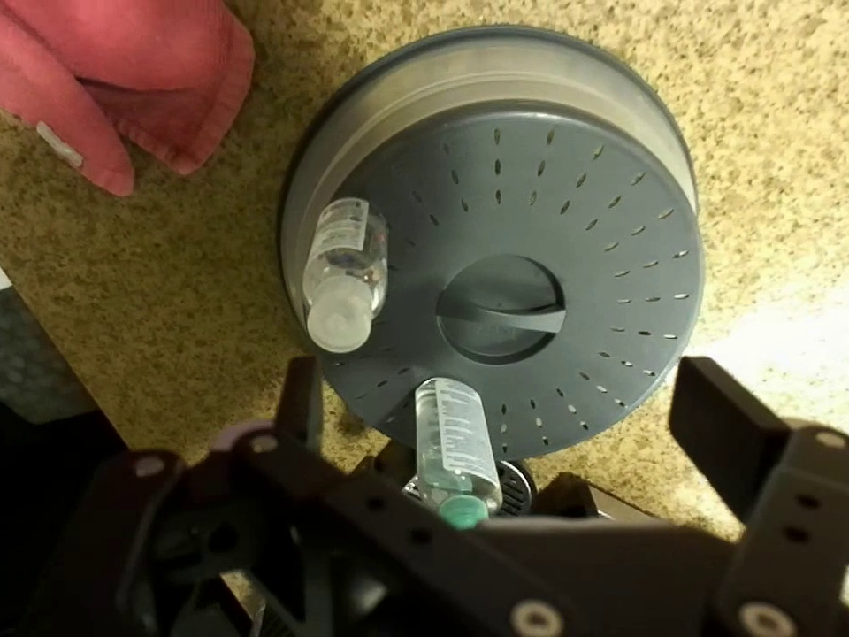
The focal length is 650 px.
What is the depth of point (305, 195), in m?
0.37
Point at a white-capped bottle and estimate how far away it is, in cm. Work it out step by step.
Pixel: (347, 262)
Opposite edges: (304, 273), (387, 277)
Size in pixels = √((387 - 304)² + (277 - 273)²) = 83 px
True size ≈ 3.4 cm
Distance = focal length · true size / size in pixels = 650 · 3.4 / 83 = 26.6 cm
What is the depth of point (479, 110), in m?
0.30
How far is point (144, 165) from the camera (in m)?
0.39
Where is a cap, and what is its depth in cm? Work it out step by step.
Pixel: (339, 317)
Opposite edges: (340, 276), (340, 352)
Size in pixels = 352 - 276 = 76 px
True size ≈ 2.9 cm
Distance = focal length · true size / size in pixels = 650 · 2.9 / 76 = 24.8 cm
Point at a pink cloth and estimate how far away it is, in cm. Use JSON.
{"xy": [126, 65], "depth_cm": 33.7}
